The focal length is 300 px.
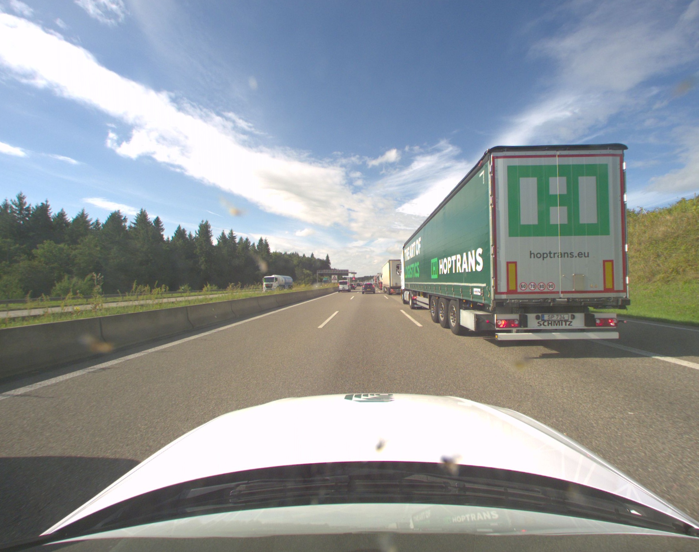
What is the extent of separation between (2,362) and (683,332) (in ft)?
50.9

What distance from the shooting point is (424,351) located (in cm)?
629

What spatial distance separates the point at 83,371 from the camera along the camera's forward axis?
5821 millimetres

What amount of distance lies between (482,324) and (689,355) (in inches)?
147

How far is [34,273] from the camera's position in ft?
200

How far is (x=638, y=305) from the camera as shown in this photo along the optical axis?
1423 centimetres

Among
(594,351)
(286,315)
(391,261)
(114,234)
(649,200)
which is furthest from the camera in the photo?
(114,234)

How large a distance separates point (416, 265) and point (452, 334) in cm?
640

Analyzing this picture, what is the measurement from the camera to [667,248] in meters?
16.6

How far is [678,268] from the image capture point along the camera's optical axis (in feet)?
48.5

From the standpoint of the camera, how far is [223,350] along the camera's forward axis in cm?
731

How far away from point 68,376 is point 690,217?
3089cm

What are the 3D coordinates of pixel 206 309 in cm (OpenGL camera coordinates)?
(-584, -137, -1252)

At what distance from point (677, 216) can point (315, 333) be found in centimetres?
2635

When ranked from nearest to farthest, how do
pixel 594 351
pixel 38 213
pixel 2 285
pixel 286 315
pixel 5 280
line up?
pixel 594 351 → pixel 286 315 → pixel 2 285 → pixel 5 280 → pixel 38 213

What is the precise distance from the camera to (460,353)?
600 cm

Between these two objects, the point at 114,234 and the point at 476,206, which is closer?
the point at 476,206

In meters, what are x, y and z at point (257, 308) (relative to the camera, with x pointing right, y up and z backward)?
(-5.30, -1.88, -17.62)

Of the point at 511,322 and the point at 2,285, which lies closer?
the point at 511,322

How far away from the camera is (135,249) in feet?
267

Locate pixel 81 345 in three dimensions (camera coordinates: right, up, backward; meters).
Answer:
(-6.09, -1.58, -7.10)

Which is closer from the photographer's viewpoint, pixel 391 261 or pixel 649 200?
pixel 649 200

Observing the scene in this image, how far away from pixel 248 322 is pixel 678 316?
17.9 m
